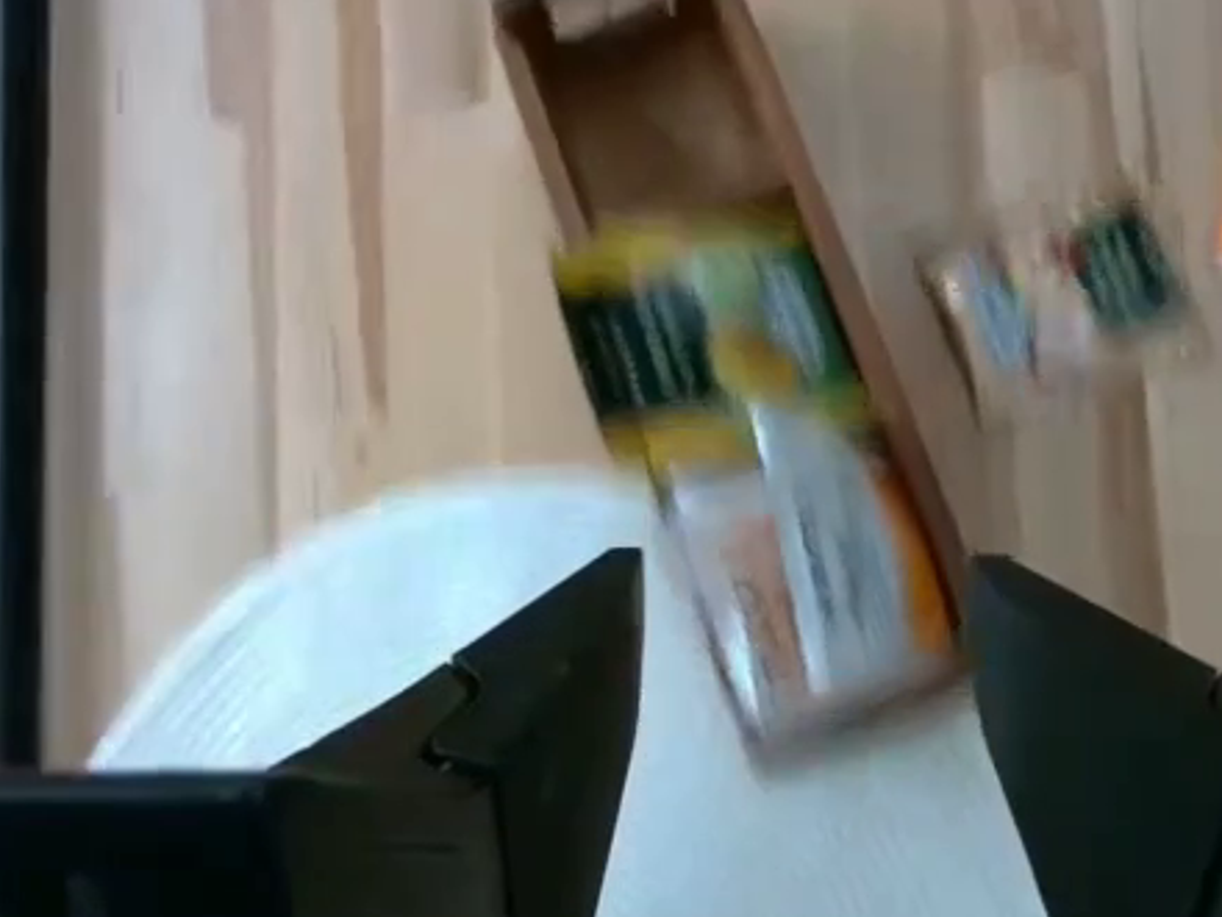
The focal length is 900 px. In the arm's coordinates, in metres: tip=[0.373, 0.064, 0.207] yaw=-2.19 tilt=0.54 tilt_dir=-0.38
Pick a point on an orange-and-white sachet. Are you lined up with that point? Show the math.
Orange-and-white sachet: pixel (804, 562)
Spot straight below the gripper: (855, 604)
Offset right in the picture ≈ -0.013 m
Offset up in the picture ≈ 0.011 m
Picture right, in the arm's axes = (cos(yaw), sin(yaw)) = (cos(-2.19), sin(-2.19)) = (-0.580, -0.814)
Picture up, in the arm's axes = (-sin(yaw), cos(yaw)) = (0.814, -0.580)
Move = offset right × picture right + offset up × picture up = -0.013 × (-0.580, -0.814) + 0.011 × (0.814, -0.580) = (0.016, 0.004) m
New position = tip + move = (0.373, 0.064) + (0.016, 0.004) = (0.389, 0.068) m
Length of the move = √(0.016² + 0.004²) = 0.016 m
Lined up (within 0.02 m)? 0.016 < 0.02, so yes
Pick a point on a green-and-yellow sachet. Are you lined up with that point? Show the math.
Green-and-yellow sachet: pixel (679, 326)
Spot straight below the gripper: (855, 604)
Offset right in the picture ≈ -0.047 m
Offset up in the picture ≈ 0.077 m
Picture right, in the arm's axes = (cos(yaw), sin(yaw)) = (cos(-2.19), sin(-2.19)) = (-0.580, -0.814)
Picture up, in the arm's axes = (-sin(yaw), cos(yaw)) = (0.814, -0.580)
Move = offset right × picture right + offset up × picture up = -0.047 × (-0.580, -0.814) + 0.077 × (0.814, -0.580) = (0.090, -0.006) m
New position = tip + move = (0.373, 0.064) + (0.090, -0.006) = (0.463, 0.058) m
Length of the move = √(0.090² + (-0.006)²) = 0.090 m
Lined up (within 0.02 m)? 0.090 ≥ 0.02, so no
